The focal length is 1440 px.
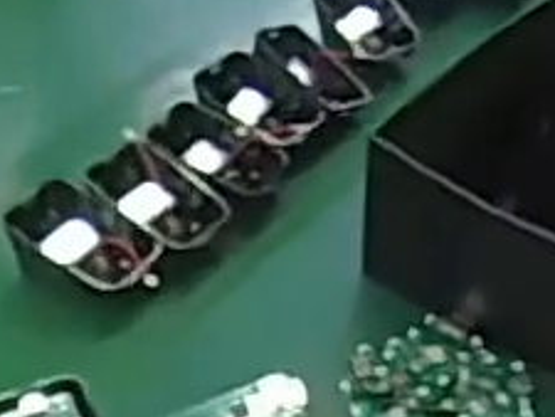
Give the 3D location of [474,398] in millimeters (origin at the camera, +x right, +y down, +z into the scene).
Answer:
(88, 85, 640)

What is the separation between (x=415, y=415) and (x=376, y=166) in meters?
0.122

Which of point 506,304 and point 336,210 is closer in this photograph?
point 506,304

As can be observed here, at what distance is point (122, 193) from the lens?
751mm

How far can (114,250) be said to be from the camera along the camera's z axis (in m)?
0.720

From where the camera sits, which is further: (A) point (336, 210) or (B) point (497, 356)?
(A) point (336, 210)

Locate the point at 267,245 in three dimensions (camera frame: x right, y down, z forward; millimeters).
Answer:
(-5, 19, 751)

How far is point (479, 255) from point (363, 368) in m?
0.076

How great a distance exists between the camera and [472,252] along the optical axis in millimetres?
672

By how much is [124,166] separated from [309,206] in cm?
9.6

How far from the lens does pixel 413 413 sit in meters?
0.636

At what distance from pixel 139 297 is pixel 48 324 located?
4.6 cm

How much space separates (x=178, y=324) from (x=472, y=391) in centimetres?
16.2

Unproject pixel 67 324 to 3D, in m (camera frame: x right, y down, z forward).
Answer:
(-0.100, 0.056, 0.724)

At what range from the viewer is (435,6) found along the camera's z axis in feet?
3.106

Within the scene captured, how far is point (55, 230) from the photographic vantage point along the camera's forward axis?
28.99 inches

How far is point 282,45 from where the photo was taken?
33.25 inches

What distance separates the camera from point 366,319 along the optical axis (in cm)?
70.9

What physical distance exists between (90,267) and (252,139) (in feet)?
0.390

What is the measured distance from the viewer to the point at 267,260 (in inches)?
29.39
